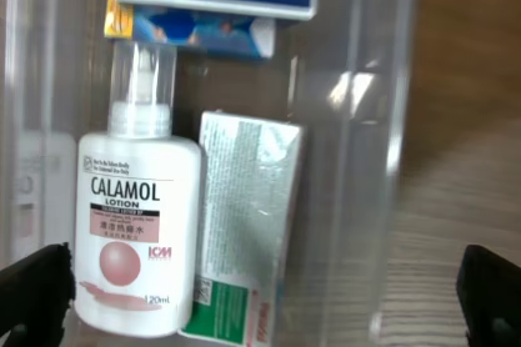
(1) What's the horizontal offset of the white Calamol lotion bottle from the tool tip in this view in cm? No need to be exact. Write numbers in words.
Solution: Six centimetres left.
(2) What's the spacing between the jaw tips and the container @ (332, 80) in cm? No need to be exact. Write numbers in words.
Solution: Seventeen centimetres.
(3) Looking at this photo, what's the depth of the white Calamol lotion bottle in cm? No need to be exact. Write numbers in words.
Solution: Eighteen centimetres.
